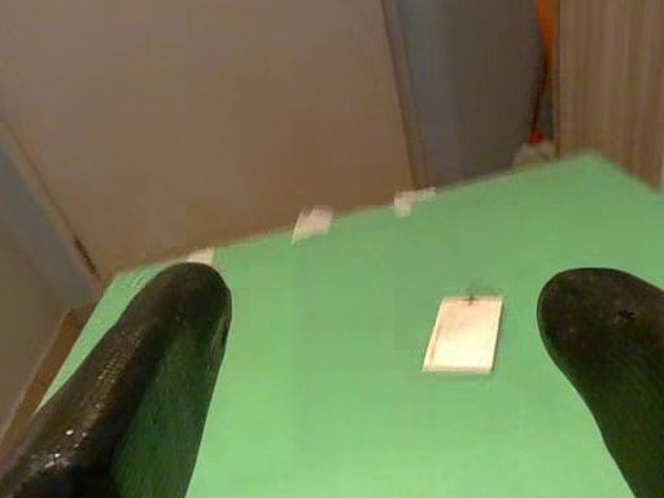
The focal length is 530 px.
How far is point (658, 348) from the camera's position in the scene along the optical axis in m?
0.070

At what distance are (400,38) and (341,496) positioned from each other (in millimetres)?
962

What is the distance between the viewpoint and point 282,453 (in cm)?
33.4

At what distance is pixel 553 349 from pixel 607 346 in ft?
0.060

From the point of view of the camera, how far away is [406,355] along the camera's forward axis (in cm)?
37.5

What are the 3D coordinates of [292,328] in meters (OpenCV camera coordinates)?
(-0.033, 0.068, 0.443)

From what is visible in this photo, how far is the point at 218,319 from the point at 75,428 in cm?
3.8

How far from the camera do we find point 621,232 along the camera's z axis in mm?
439

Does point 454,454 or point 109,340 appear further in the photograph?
point 454,454

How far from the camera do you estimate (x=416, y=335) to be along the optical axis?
0.391 metres

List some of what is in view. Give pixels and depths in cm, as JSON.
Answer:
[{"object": "hook plate", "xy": [464, 335], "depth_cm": 37.2}]

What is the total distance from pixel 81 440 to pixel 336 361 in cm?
34.2

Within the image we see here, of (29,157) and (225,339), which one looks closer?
(225,339)

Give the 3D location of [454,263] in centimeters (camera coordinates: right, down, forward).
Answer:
(10.9, 1.4, 45.9)

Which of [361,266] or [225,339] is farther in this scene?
[361,266]

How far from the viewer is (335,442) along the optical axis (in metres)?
0.329

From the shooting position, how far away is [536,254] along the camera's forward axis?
17.30 inches

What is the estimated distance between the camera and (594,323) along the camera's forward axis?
0.271 ft
